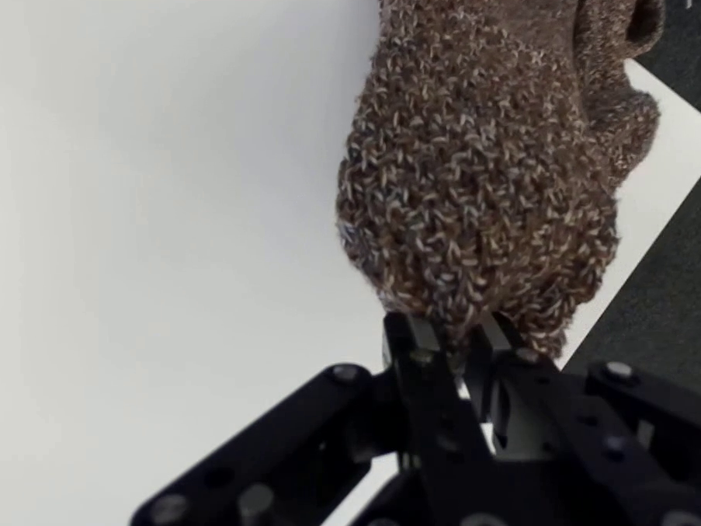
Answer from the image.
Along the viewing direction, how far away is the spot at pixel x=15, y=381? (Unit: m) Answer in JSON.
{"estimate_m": 0.532}

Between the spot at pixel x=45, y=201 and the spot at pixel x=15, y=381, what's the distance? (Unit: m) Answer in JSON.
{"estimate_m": 0.190}

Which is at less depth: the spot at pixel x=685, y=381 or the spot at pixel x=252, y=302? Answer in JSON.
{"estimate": "spot at pixel x=252, y=302"}

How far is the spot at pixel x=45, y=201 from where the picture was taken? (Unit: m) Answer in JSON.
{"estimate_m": 0.491}

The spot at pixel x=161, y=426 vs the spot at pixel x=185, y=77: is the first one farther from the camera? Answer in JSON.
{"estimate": true}

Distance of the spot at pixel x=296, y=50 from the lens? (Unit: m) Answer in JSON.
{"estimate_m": 0.490}

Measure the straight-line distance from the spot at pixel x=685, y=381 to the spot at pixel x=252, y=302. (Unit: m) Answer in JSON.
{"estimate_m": 1.567}

